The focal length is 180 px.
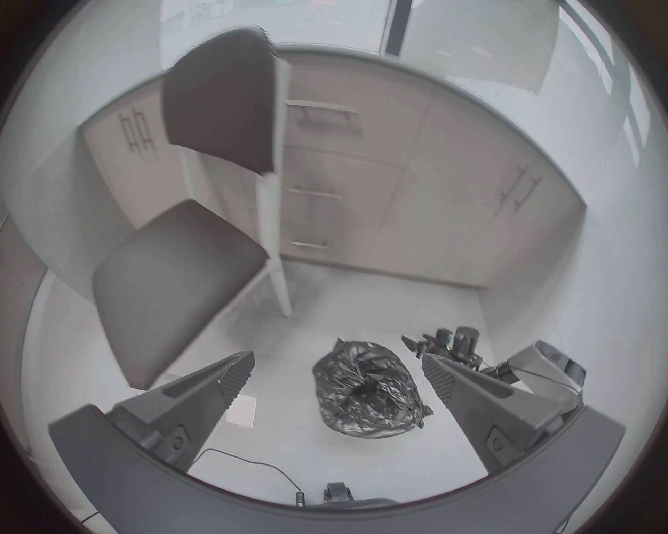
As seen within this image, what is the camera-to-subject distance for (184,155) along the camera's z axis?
0.34 metres

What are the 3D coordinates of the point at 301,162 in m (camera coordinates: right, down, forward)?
(-0.086, -0.274, 0.431)

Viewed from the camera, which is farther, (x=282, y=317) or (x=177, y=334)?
(x=282, y=317)

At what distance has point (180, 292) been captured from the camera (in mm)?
266

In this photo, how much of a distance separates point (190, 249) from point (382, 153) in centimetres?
49.5

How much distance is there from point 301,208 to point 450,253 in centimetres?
59.9

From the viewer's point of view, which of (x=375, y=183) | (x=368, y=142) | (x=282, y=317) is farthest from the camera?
(x=282, y=317)

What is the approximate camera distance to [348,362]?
1.360 feet

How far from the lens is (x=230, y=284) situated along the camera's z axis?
30.5 centimetres

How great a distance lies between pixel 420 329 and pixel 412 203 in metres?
0.58

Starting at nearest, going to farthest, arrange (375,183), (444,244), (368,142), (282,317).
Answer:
(368,142) < (375,183) < (444,244) < (282,317)

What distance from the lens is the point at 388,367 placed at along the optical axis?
424mm

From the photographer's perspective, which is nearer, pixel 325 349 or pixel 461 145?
pixel 461 145

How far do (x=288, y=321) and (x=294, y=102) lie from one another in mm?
722

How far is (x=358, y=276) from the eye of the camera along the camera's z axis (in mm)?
895

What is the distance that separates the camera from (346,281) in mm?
870

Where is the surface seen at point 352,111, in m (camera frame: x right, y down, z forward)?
(0.041, -0.338, 0.313)

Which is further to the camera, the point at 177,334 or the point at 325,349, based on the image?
the point at 325,349

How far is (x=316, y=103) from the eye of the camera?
304mm

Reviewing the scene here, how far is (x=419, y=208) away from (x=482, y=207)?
220 mm

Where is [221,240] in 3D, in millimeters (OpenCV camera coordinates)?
(-244, -57, 352)

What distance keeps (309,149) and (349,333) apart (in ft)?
2.20

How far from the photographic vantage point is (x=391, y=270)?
784 mm
